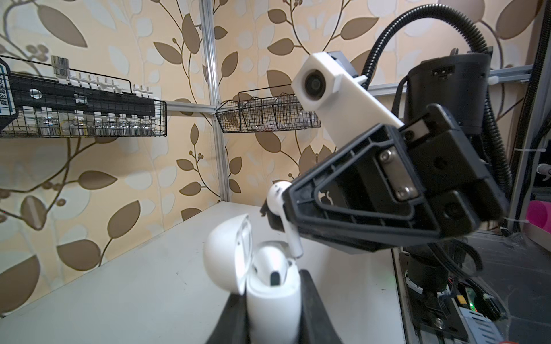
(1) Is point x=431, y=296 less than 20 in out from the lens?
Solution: yes
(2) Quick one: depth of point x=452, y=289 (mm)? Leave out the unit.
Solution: 363
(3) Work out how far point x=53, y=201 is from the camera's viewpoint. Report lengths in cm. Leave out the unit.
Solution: 45.3
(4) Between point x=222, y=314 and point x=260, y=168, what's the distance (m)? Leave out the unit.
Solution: 0.809
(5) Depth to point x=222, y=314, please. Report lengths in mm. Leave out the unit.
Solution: 67
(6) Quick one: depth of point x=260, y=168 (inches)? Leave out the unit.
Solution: 34.3
